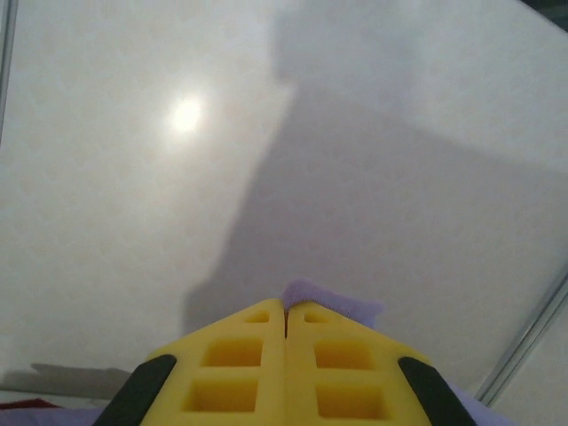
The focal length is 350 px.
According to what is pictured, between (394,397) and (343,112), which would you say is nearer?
(394,397)

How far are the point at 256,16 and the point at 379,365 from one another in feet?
1.761

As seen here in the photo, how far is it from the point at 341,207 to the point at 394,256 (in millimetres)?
172

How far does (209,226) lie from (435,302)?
0.536 m

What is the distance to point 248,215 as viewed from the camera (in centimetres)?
61.2

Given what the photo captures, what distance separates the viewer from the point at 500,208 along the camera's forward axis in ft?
2.333

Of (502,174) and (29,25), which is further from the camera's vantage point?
(502,174)

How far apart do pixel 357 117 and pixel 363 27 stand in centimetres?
13.3

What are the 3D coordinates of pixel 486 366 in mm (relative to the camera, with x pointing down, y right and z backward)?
(413, 545, -918)

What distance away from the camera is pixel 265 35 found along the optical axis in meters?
0.509

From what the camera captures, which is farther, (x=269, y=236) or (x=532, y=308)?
(x=532, y=308)

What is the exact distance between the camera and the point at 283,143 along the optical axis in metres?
0.573

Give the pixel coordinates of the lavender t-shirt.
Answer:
(333,304)

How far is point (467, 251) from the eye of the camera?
74.2 cm

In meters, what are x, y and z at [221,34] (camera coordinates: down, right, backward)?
(-0.257, -0.089, -0.500)

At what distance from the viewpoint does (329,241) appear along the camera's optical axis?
66.2cm

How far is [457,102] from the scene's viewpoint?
1.955ft

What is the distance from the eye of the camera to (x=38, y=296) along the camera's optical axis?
0.605 meters
